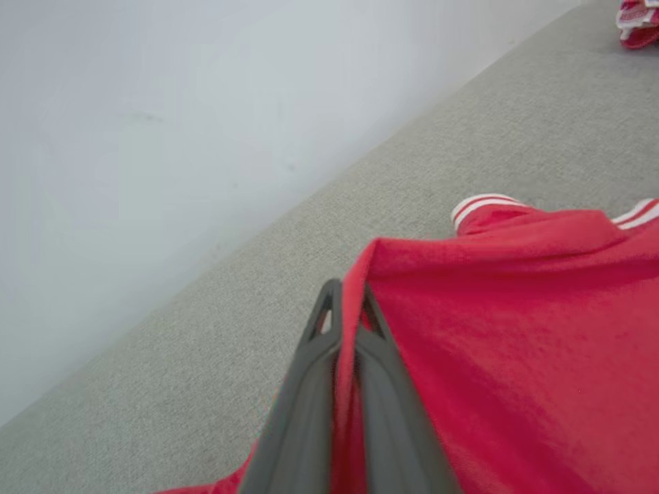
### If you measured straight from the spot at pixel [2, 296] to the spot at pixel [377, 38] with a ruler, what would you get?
About 25.2 inches apart.

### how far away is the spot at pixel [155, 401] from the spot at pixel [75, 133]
Somewhere around 13.0 inches.

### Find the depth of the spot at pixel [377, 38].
Estimated at 20.3 inches.

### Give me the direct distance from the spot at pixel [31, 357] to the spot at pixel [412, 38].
Somewhere around 30.4 inches.

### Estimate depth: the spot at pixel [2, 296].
The spot at pixel [2, 296] sits about 17.1 inches away.

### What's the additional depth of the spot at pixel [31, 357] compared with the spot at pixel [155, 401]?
Roughly 10.4 inches farther from the camera.

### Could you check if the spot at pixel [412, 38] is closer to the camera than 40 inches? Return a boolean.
true

